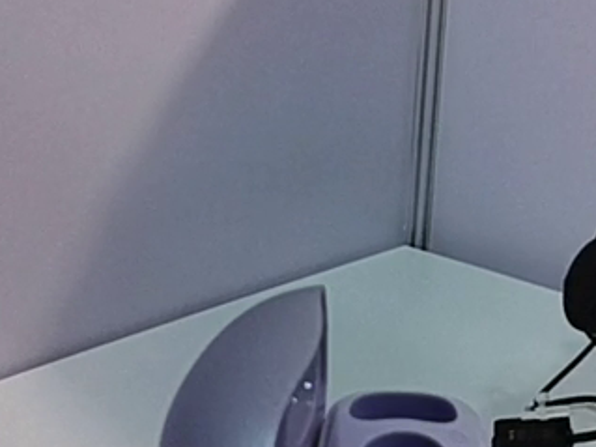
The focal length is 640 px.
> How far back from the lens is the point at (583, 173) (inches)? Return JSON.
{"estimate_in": 34.5}
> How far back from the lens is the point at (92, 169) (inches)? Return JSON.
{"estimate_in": 26.3}
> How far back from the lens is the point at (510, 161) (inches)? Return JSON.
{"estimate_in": 38.1}
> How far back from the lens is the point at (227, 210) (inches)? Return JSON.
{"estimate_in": 32.0}
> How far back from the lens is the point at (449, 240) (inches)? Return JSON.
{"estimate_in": 42.6}
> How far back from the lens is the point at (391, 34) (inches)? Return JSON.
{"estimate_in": 37.9}
